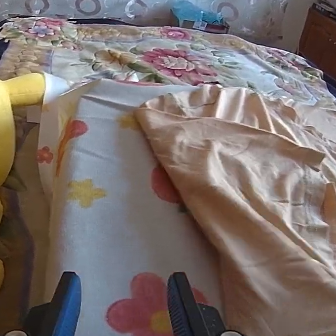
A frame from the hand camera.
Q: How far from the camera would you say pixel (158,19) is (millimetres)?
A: About 1814 millimetres from the camera.
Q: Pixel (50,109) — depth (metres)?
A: The camera is 0.495 metres from pixel (50,109).
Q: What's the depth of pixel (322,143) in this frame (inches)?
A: About 11.7 inches.
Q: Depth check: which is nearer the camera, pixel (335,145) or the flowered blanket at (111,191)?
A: the flowered blanket at (111,191)
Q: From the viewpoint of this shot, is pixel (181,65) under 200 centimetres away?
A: yes
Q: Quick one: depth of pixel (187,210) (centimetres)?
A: Maybe 19.8 centimetres.
